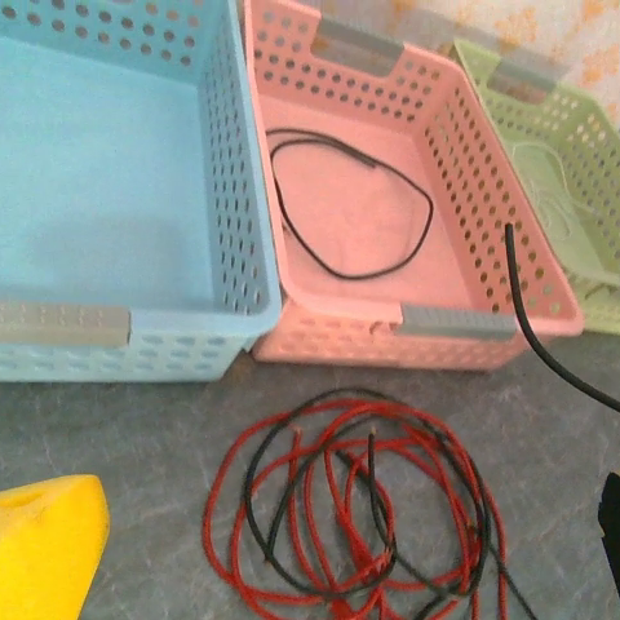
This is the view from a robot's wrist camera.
Give the lateral move that would center the gripper on the grey strip located at (420,319). Tell me briefly. About 1.4 in to the right.
Give the lateral move that would center the gripper on the blue basket located at (105,238). Tell me briefly. About 5.9 in to the left.
How much more forward travel do the fingers need to be level with the grey strip located at (420,319)? Tell me briefly. 6.7 in more.
How much more must the gripper move forward for its fingers to be level with the blue basket located at (105,238)? Tell me briefly. About 8.8 in along the axis.
